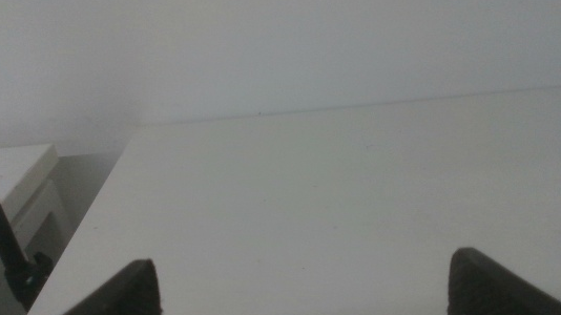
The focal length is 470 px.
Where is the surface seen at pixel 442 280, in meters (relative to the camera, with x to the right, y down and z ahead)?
(0.116, 0.089, 0.336)

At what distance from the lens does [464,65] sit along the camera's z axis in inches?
24.12

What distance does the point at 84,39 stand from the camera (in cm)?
60.4

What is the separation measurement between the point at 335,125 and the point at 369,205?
0.189 metres

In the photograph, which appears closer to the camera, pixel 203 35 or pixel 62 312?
pixel 62 312

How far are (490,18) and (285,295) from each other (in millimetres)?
445

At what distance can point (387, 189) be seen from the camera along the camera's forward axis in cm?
45.3

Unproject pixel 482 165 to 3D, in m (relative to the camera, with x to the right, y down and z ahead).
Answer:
(0.203, 0.008, 0.472)

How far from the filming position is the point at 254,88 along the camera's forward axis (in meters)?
0.631

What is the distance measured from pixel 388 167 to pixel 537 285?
0.647 feet

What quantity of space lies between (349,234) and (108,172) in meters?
0.424

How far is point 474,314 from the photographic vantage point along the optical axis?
102 mm

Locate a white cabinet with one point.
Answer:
[0,188]

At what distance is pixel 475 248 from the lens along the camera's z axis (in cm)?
36.3

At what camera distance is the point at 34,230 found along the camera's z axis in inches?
22.30

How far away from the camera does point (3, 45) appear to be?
23.98 inches

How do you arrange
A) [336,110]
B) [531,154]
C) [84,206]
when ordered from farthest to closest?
[84,206]
[336,110]
[531,154]

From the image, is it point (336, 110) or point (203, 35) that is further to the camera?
point (336, 110)
